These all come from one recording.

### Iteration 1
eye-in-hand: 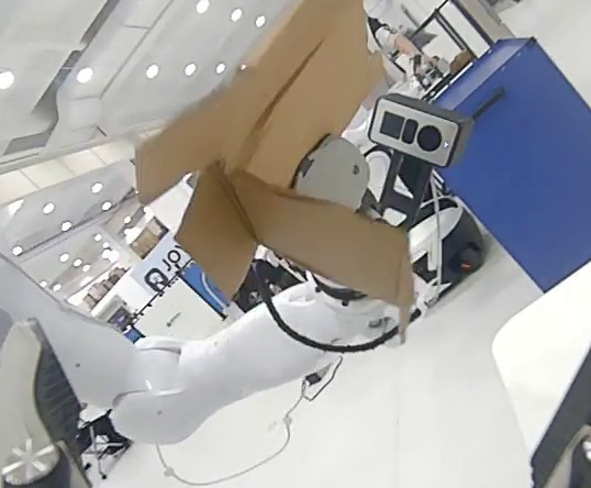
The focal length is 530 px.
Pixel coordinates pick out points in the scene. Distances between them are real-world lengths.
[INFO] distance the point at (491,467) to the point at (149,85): 6.2 metres
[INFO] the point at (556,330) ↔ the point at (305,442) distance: 2.3 metres
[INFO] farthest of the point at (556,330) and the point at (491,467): The point at (491,467)

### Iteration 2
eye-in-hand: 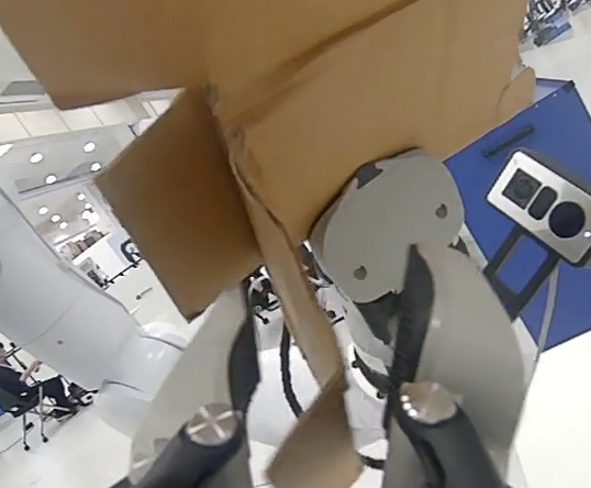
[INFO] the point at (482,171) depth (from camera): 1.5 metres
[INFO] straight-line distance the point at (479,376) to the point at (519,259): 0.2 metres

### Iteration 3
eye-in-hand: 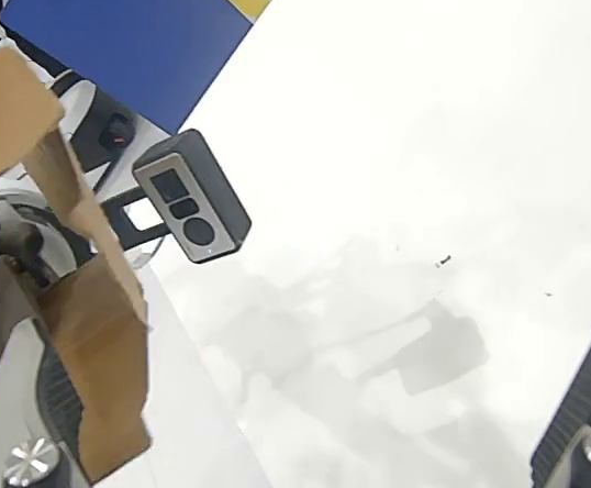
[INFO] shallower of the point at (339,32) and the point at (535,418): The point at (535,418)
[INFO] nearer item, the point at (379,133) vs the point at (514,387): The point at (514,387)
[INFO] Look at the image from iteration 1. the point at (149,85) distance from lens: 6.7 metres
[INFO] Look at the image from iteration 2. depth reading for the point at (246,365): 0.1 metres
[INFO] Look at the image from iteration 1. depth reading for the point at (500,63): 1.5 metres
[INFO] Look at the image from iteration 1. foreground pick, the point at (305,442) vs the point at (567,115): The point at (567,115)
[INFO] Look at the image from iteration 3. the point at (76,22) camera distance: 1.4 metres
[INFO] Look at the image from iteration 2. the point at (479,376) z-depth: 0.1 metres
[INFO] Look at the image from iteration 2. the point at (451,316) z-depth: 0.1 metres
